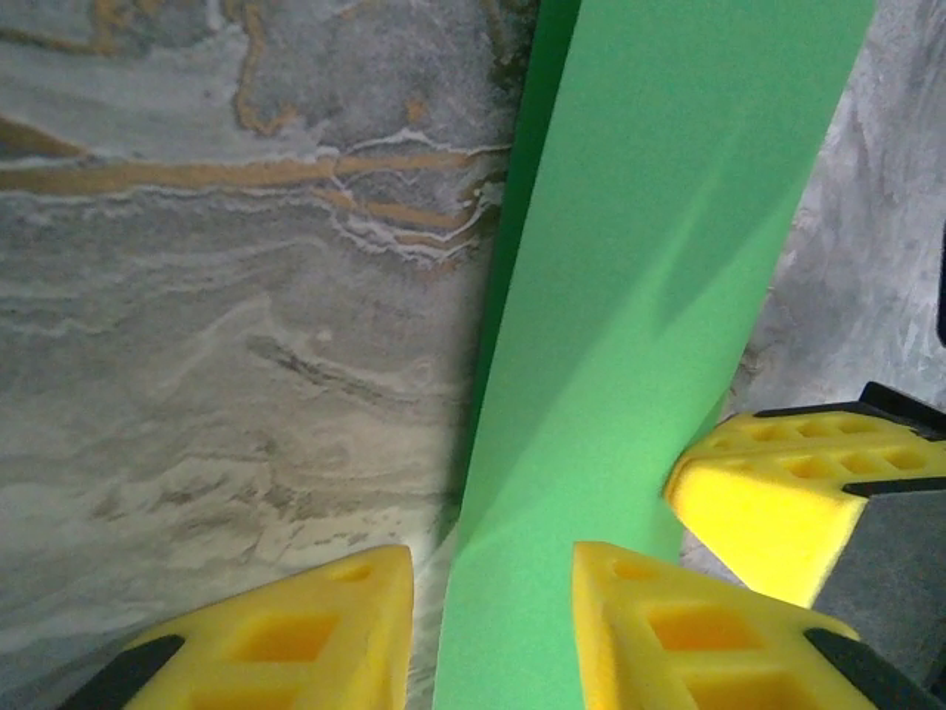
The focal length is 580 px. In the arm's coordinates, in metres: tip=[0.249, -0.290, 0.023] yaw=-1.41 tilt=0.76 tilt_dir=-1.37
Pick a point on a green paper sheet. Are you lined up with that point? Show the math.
Green paper sheet: pixel (695, 107)
Spot straight below the gripper: (452, 546)
Gap right in the image: about 0.056 m
Gap up in the image: about 0.068 m
Image right, in the arm's axes = (cos(yaw), sin(yaw)) = (cos(-1.41), sin(-1.41)) = (0.160, -0.987)
Image up, in the arm's axes = (-sin(yaw), cos(yaw)) = (0.987, 0.160)
Move = gap right * image right + gap up * image up = 0.056 * (0.160, -0.987) + 0.068 * (0.987, 0.160) = (0.076, -0.044) m
New position = tip + move = (0.249, -0.290) + (0.076, -0.044) = (0.325, -0.334) m
Distance to move = sqrt(0.076^2 + (-0.044)^2) = 0.088 m
Lined up (within 0.02 m)? 0.088 >= 0.02, so no
